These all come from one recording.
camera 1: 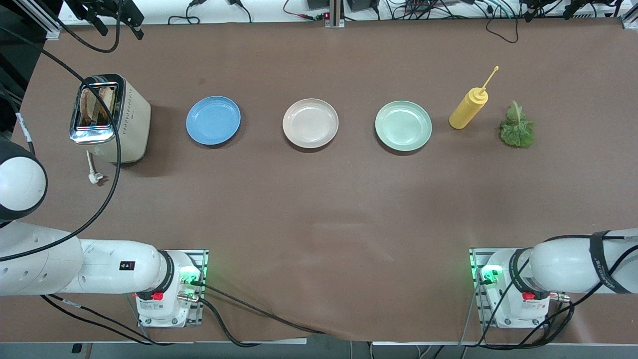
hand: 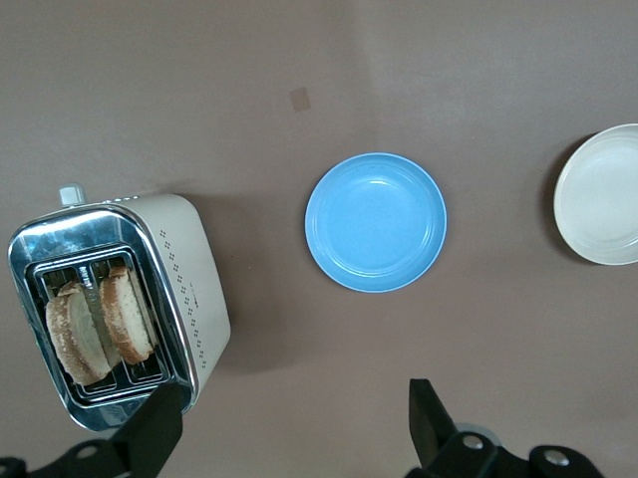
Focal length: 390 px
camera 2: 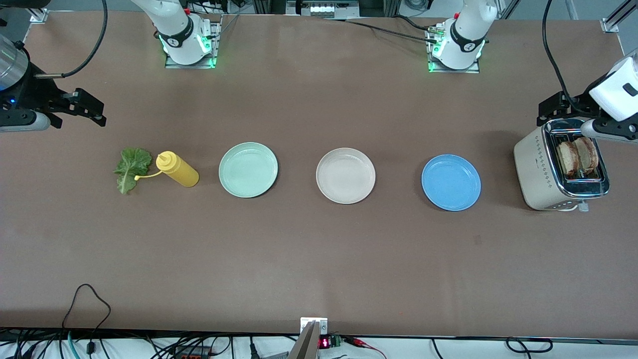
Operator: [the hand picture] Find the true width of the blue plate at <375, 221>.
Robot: 20.1 centimetres
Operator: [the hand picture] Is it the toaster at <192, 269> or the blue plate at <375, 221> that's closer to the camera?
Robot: The toaster
